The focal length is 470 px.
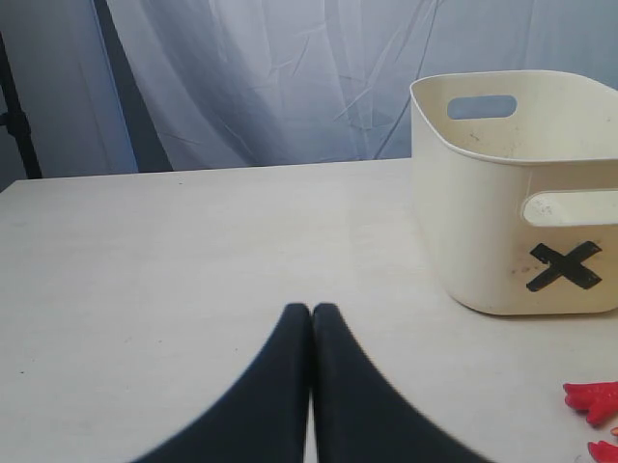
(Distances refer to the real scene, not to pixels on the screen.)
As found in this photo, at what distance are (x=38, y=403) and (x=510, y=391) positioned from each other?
13.55 inches

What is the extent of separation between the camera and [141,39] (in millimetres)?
868

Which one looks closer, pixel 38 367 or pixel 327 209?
pixel 38 367

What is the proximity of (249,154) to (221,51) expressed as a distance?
197mm

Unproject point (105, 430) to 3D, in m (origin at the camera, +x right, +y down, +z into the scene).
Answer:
(-0.139, 0.153, 0.332)

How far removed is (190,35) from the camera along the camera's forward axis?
33.47 inches

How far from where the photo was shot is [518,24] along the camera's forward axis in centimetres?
80.4

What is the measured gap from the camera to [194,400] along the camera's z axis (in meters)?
0.348

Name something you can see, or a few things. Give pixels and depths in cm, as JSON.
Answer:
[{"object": "dark stand", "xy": [14, 116], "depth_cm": 79.5}]

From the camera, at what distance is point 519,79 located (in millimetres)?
547

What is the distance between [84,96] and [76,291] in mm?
606

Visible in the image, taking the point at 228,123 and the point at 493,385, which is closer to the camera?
the point at 493,385

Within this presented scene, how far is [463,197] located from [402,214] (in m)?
0.202

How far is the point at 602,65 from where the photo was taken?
2.708 ft

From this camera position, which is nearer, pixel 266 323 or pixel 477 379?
pixel 477 379

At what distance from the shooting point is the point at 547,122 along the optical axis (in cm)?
54.2

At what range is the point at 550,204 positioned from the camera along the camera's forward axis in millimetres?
525

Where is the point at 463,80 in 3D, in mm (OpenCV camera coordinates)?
(179, -148, 545)
